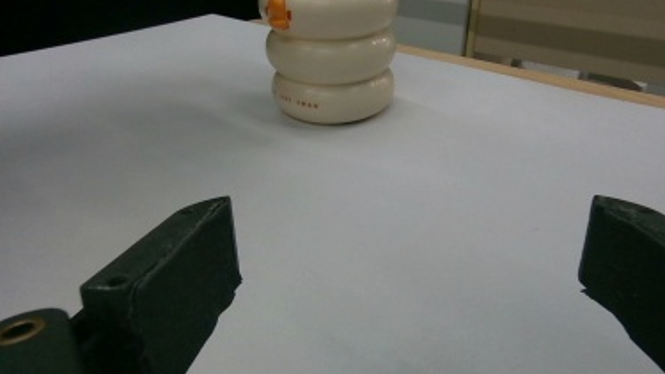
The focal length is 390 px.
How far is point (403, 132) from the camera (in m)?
0.30
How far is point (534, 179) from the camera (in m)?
0.24
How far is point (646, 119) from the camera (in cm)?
31.6
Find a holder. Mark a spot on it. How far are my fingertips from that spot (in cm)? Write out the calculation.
Where the fingertips would meet: at (405, 210), depth ≈ 11.2 cm
Holder: at (328, 50), depth ≈ 26.9 cm
Forward = object depth − fingertip depth = 26.9 − 11.2 = 15.7 cm
Right of the fingertips ≈ -4.1 cm
Down from the fingertips ≈ -10.2 cm
Straight-line distance = √(forward² + right² + down²) = √(15.7² + (-4.1)² + (-10.2)²) = 19.2 cm
